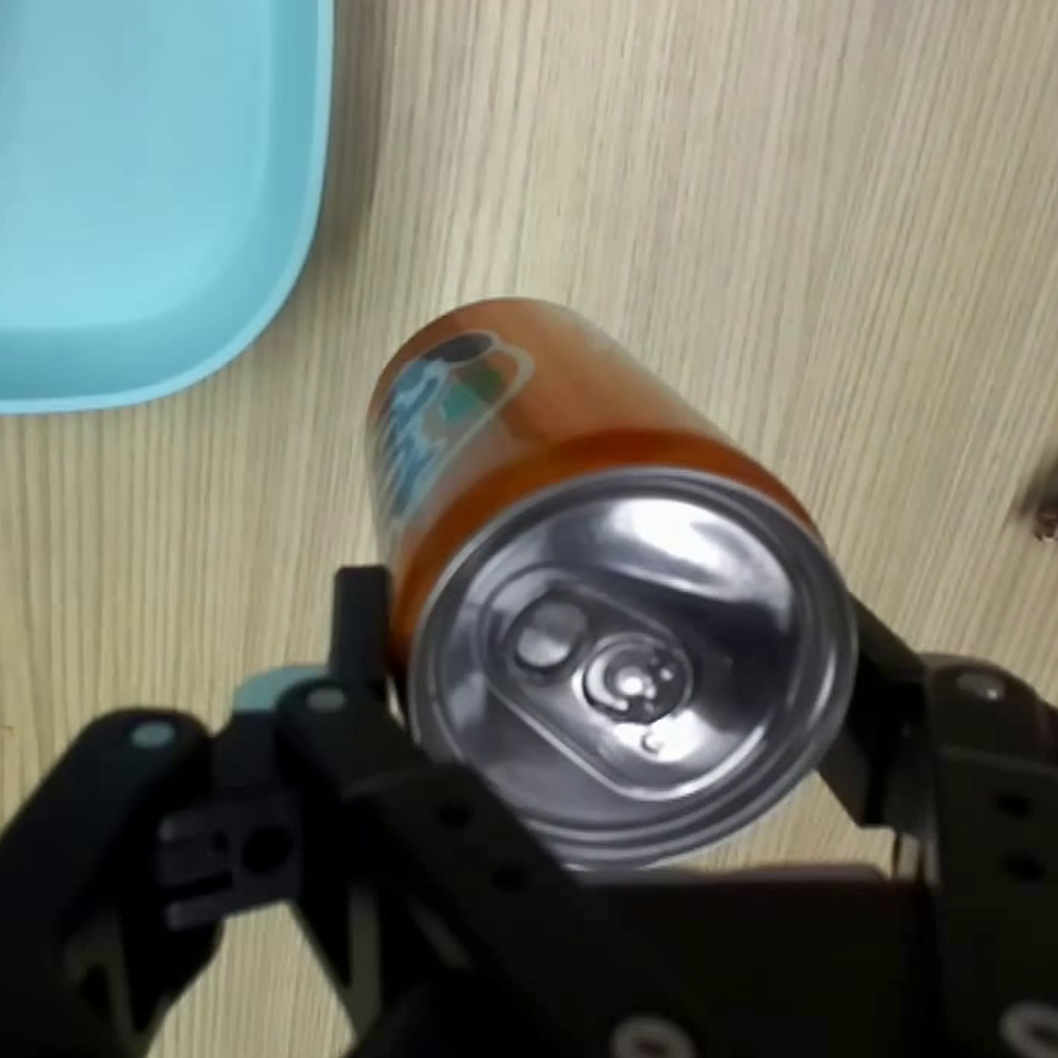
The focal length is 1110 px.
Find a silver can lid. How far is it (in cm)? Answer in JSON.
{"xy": [632, 661], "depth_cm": 13.8}
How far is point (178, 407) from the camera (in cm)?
32.7
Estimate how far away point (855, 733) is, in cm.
13.6
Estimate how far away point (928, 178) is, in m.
0.316
